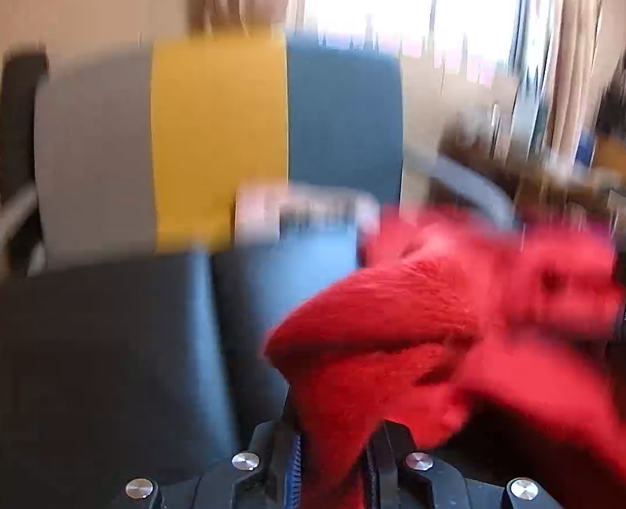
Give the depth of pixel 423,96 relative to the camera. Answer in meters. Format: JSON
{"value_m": 1.279}
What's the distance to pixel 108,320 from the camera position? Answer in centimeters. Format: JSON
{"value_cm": 30.8}
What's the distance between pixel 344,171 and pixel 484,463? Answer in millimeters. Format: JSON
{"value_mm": 874}
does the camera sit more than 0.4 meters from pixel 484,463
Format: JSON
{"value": false}
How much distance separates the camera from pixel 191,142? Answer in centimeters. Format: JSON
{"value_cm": 83.1}
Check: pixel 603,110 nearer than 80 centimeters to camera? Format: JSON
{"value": false}
